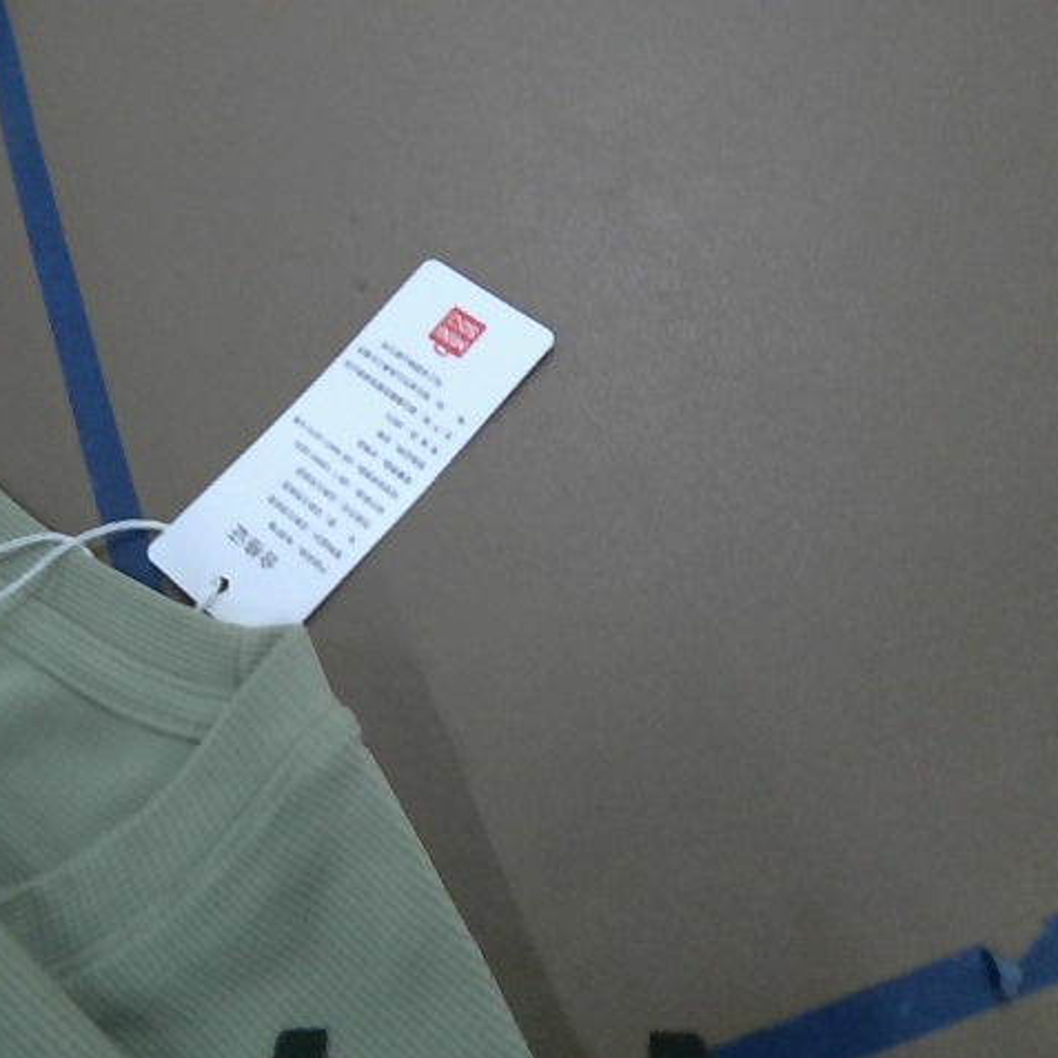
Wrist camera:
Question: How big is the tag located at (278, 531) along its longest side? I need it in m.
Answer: Approximately 0.098 m

